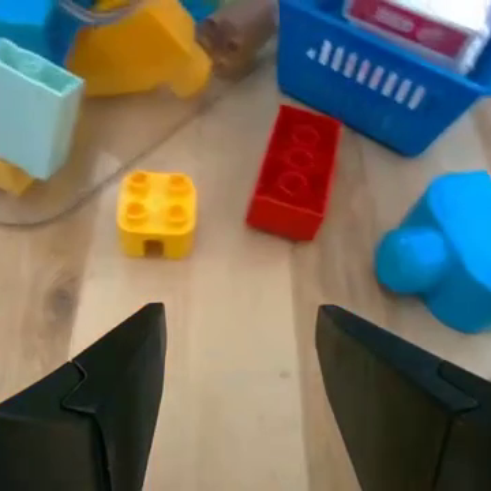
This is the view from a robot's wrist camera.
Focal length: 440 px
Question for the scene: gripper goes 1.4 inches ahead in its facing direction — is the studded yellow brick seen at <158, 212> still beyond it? yes
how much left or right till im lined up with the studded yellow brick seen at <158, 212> left: 30 millimetres
